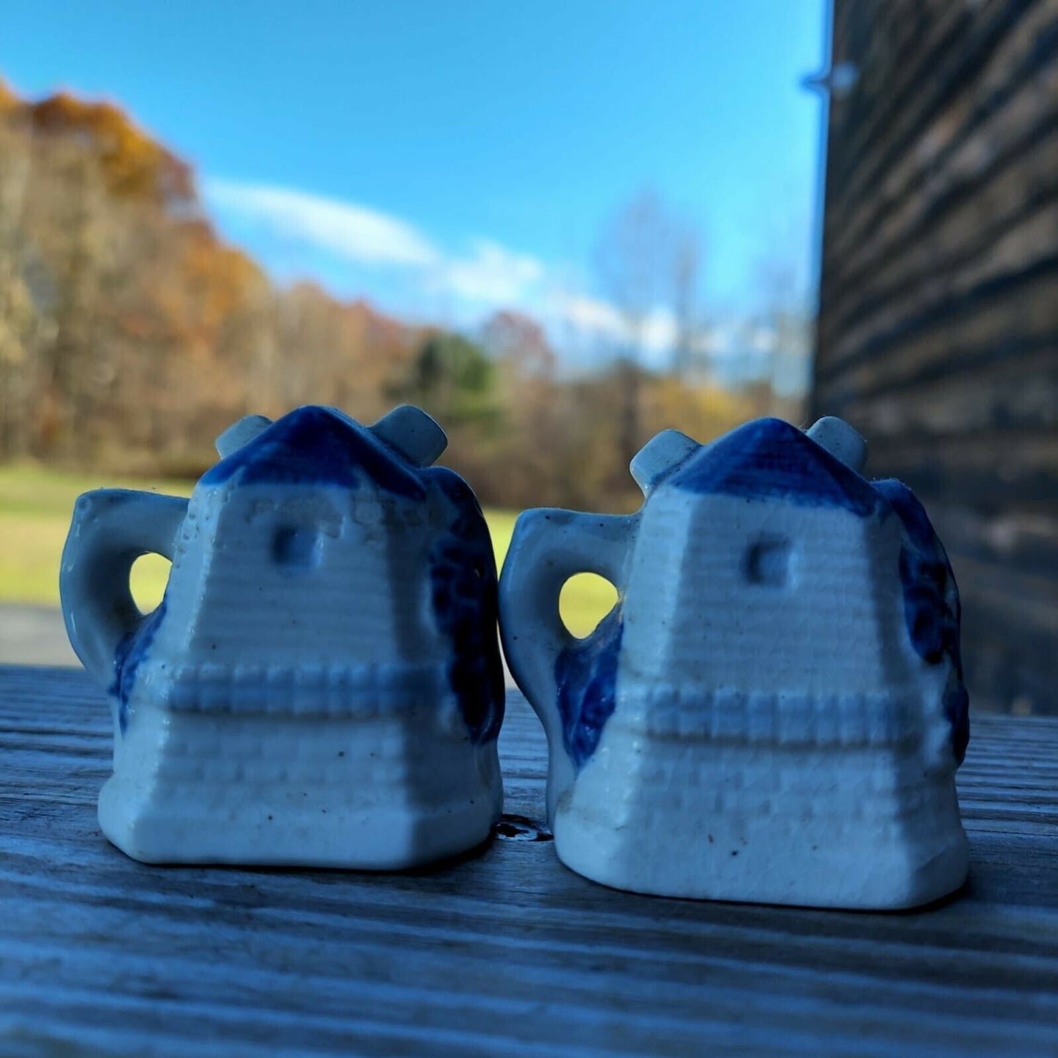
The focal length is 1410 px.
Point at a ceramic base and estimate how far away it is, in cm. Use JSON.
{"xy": [764, 824], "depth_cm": 15.5}
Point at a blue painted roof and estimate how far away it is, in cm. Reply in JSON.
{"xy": [318, 456], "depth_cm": 16.0}
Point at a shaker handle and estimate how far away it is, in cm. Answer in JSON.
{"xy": [539, 606], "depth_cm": 16.6}
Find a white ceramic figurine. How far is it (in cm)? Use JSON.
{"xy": [749, 676], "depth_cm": 15.4}
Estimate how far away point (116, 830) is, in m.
0.162
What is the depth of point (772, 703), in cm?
15.3
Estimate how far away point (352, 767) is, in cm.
15.9
